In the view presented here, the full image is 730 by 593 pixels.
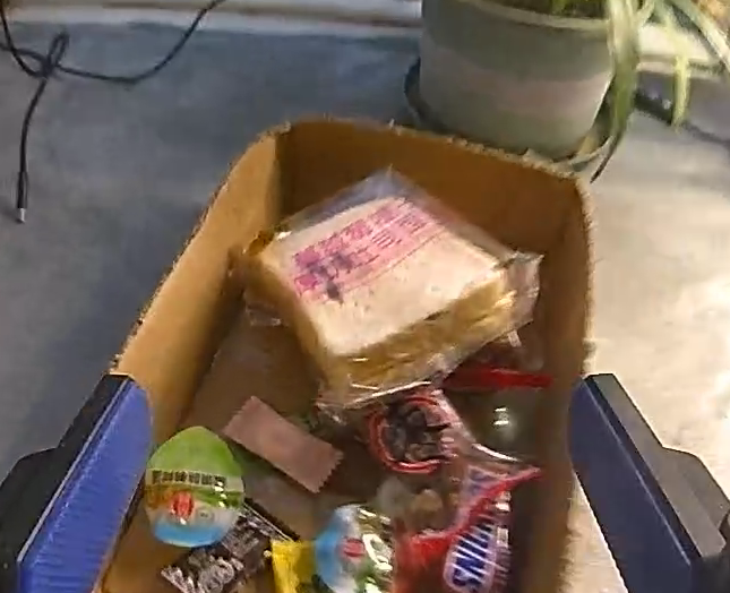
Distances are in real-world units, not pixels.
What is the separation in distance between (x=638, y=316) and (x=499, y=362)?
11.2 centimetres

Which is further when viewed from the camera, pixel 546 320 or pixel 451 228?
pixel 546 320

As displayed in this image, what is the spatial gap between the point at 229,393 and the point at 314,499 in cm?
6.7

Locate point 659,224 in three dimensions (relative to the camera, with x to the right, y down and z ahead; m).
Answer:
(0.189, -0.042, 0.419)

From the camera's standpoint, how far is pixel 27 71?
48.7 centimetres

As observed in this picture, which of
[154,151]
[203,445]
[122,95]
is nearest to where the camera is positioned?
[203,445]

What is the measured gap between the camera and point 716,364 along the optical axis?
34.7 centimetres

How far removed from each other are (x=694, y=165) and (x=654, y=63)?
14.0 cm

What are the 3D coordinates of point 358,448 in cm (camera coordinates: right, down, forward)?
(-0.3, 6.7, 30.1)

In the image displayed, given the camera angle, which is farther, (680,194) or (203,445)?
(680,194)

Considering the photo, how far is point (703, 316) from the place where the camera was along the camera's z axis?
1.211ft

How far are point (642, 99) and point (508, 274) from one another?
298mm

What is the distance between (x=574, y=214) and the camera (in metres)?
0.34

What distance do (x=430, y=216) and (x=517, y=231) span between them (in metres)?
0.08

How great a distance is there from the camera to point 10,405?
30.2 cm

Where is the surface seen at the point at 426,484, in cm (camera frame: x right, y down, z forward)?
(2.3, 7.3, 26.1)

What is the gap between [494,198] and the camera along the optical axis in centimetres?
36.2

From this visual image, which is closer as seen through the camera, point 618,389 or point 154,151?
point 618,389

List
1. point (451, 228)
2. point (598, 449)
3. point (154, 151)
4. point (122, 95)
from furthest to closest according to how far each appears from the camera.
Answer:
point (122, 95) > point (154, 151) > point (451, 228) > point (598, 449)

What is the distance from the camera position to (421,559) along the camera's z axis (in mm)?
247

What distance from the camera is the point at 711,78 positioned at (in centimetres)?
54.5

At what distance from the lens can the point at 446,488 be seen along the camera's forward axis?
25.9cm

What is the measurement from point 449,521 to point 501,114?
253 mm
